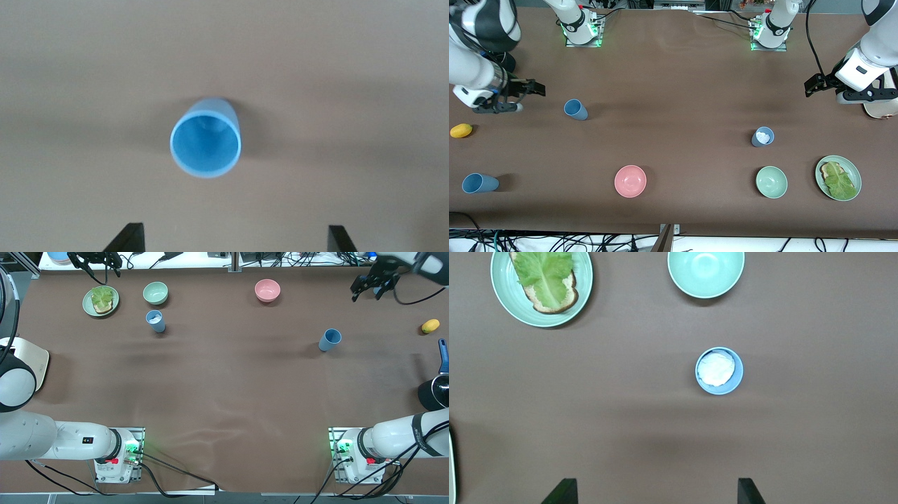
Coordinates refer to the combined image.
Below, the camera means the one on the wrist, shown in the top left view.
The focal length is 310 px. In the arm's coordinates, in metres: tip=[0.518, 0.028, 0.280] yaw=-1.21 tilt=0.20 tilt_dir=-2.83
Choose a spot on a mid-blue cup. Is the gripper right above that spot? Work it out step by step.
Mid-blue cup: pixel (206, 137)
Going straight down, the gripper lands at: (251, 98)
Gap right in the picture ≈ -0.062 m
Gap up in the picture ≈ -0.048 m
Picture right, in the arm's axes = (cos(yaw), sin(yaw)) = (cos(-1.21), sin(-1.21)) = (0.353, -0.936)
Picture up, in the arm's axes = (-sin(yaw), cos(yaw)) = (0.936, 0.353)
Move = gap right · picture right + gap up · picture up = -0.062 · (0.353, -0.936) + (-0.048) · (0.936, 0.353) = (-0.067, 0.041) m
Target = tip + move = (0.518, 0.028) + (-0.067, 0.041) = (0.451, 0.069) m
Length of the move = √((-0.067)² + 0.041²) = 0.079 m
Lined up (within 0.02 m)? 0.079 ≥ 0.02, so no
